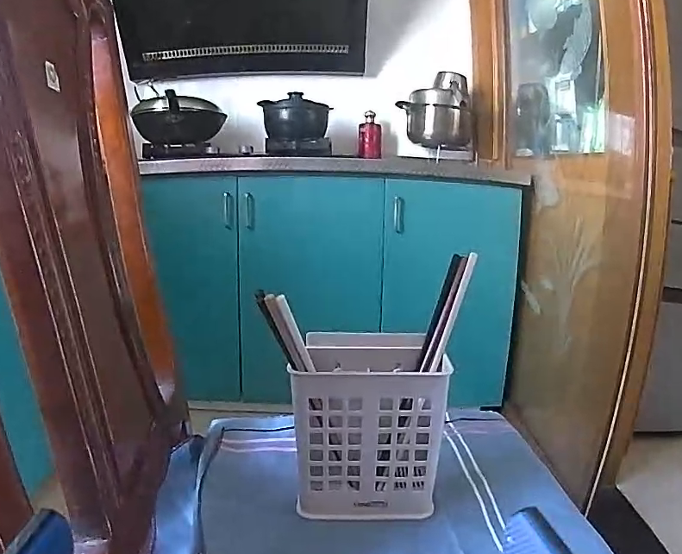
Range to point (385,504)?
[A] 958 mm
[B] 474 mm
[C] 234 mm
B
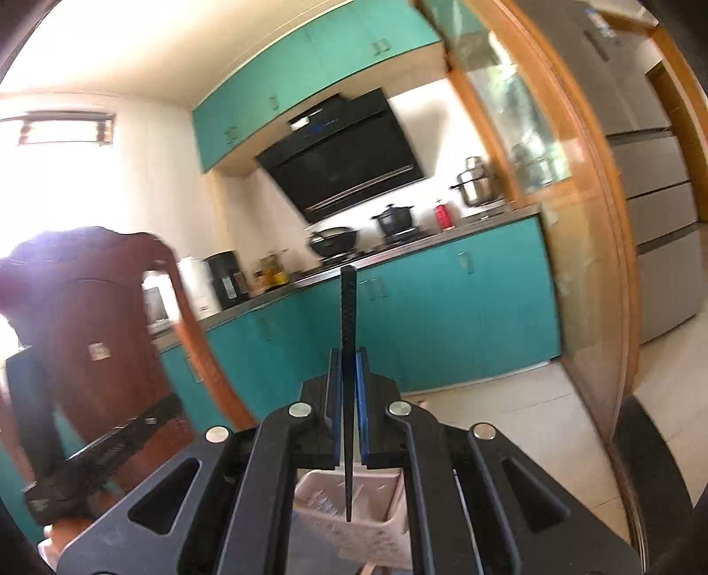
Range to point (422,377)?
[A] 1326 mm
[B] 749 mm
A
